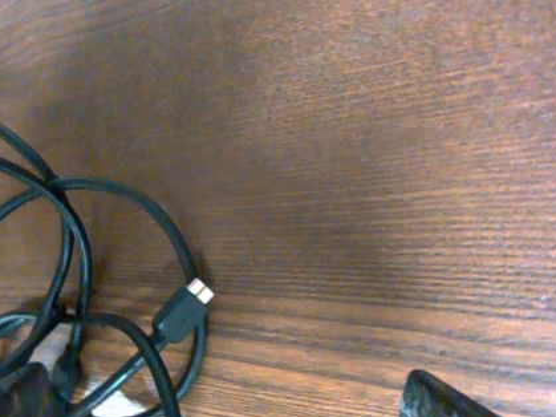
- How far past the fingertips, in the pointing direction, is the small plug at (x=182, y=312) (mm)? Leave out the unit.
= 76
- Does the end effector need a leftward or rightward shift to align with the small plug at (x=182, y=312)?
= left
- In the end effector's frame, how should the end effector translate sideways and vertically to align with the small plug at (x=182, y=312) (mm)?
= left by 20 and down by 31
